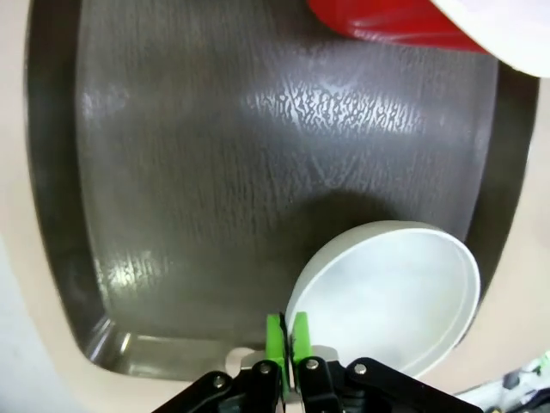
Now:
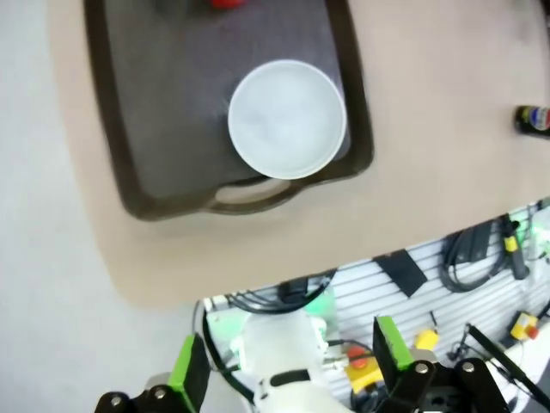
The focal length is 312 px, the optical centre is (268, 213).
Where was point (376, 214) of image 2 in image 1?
hidden
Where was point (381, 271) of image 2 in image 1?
hidden
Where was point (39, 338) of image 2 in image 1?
out of view
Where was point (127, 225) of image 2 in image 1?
[100, 375]
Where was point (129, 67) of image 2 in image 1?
[123, 164]
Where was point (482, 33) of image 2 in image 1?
out of view
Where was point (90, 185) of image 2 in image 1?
[47, 319]
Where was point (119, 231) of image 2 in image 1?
[88, 375]
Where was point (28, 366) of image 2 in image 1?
out of view
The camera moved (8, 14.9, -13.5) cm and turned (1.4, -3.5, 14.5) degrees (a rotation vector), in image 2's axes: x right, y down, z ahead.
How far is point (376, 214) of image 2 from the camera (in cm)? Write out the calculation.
Match in image 1: hidden, so can't triangulate
Depth ≈ 39.2 cm
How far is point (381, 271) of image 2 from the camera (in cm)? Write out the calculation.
Match in image 1: hidden, so can't triangulate
Depth ≈ 59.4 cm
